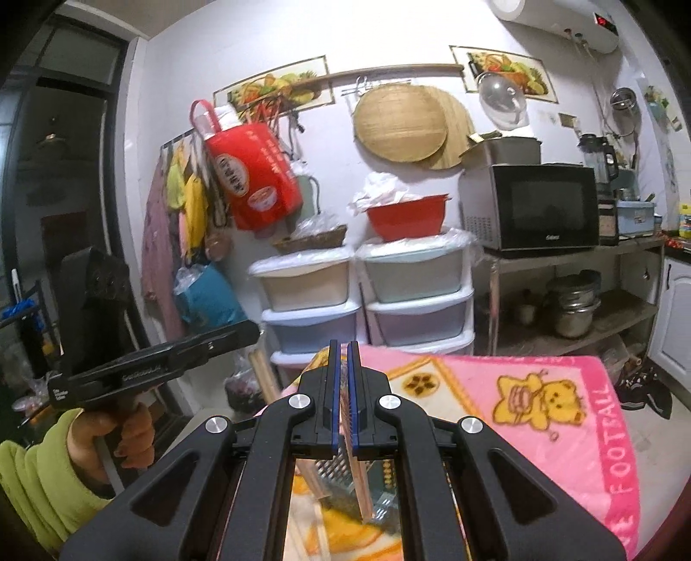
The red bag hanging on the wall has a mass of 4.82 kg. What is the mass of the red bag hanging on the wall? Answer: The red bag has a mass of 4.82 kg.
How much is the distance from point x=142, y=282 to the spot located at x=539, y=389? Answer: 164cm
Distance between point x=358, y=396 and point x=274, y=339 please Answer: 91cm
Find the distance between the spot located at x=539, y=389 and the camera. Answer: 42cm
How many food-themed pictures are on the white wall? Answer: Two pictures
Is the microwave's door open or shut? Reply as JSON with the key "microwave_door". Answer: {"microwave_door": "shut"}
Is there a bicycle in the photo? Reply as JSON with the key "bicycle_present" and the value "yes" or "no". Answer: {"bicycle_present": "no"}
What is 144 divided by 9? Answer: It is 16
